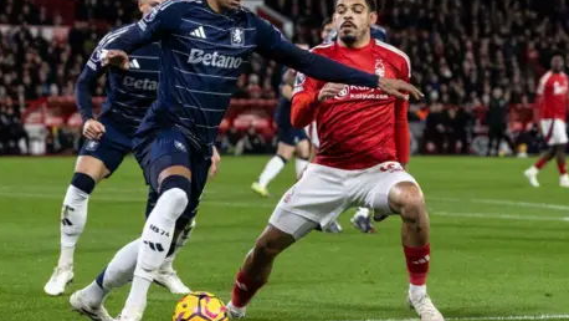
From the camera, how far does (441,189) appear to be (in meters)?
25.9

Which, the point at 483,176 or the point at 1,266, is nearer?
the point at 1,266

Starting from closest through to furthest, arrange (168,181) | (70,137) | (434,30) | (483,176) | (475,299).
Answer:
(168,181) < (475,299) < (483,176) < (70,137) < (434,30)

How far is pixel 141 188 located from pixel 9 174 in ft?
16.5

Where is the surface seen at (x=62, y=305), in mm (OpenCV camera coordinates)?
(-1565, 1021, 10300)

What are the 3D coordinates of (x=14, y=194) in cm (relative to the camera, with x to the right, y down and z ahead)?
(-435, 55, 2344)

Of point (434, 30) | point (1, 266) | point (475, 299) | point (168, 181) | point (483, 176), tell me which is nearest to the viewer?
point (168, 181)

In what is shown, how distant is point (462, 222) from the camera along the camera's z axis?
61.0 ft

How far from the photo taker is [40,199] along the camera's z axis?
73.2 ft

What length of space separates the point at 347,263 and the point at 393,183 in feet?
13.1

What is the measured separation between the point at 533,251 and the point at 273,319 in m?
5.56

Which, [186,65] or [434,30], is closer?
[186,65]

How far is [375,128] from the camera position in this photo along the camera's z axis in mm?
9887

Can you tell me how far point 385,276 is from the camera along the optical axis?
485 inches

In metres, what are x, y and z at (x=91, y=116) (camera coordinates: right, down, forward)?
(-1.39, -0.32, 10.46)

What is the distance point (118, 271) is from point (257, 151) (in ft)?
111

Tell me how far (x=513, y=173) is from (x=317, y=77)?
24.0 meters

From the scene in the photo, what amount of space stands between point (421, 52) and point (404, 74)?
126 feet

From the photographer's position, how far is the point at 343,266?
1314 cm

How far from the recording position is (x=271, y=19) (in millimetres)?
48962

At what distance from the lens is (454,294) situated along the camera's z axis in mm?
11084

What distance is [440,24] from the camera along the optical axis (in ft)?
169

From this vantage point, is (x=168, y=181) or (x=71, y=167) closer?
(x=168, y=181)
